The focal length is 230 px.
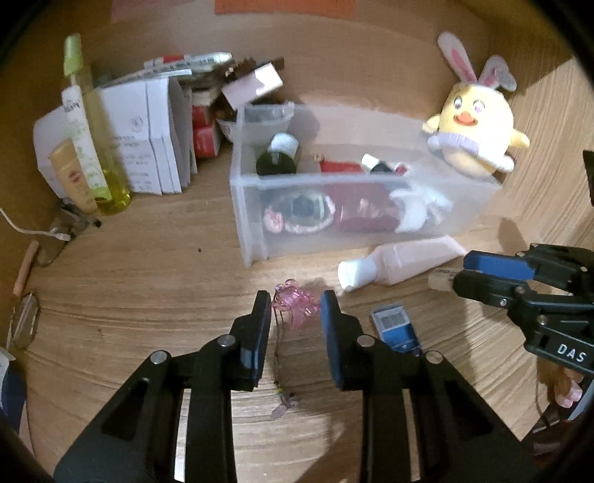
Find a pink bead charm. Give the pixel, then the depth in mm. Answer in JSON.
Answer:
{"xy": [295, 303], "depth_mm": 146}

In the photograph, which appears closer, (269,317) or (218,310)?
(269,317)

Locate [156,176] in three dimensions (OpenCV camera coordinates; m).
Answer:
(-0.154, -0.070, 0.209)

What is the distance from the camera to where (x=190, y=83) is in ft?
0.591

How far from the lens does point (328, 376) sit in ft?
0.398

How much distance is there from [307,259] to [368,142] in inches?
7.83

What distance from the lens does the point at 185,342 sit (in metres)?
0.129

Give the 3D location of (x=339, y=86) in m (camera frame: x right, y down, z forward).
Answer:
(0.071, -0.254, 0.310)

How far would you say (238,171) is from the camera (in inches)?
4.82

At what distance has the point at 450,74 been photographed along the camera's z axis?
0.283 m

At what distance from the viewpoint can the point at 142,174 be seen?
0.208 meters

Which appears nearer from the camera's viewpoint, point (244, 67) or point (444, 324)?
point (444, 324)

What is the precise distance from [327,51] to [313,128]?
159 millimetres

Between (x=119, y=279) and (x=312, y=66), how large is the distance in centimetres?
37.7

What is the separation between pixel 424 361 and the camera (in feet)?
0.206

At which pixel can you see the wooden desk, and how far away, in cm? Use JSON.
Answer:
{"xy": [149, 268], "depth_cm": 16.4}

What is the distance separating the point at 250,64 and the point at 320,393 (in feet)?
1.087

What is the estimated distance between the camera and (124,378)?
101mm
